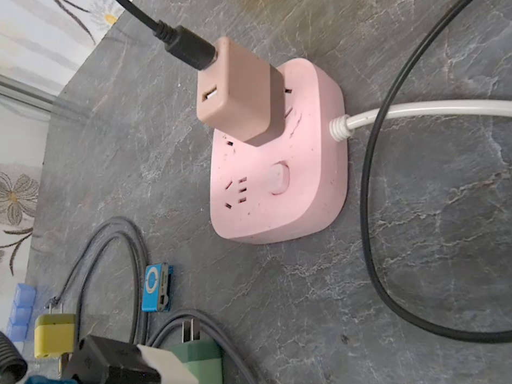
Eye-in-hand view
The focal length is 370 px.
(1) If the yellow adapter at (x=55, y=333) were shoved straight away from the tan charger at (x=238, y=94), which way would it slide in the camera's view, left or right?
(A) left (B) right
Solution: (A) left
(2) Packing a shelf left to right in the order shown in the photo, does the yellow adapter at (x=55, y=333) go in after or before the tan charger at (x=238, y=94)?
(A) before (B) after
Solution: (A) before
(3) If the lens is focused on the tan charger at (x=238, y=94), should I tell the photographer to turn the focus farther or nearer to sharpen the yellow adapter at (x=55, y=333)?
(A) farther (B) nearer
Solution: (A) farther
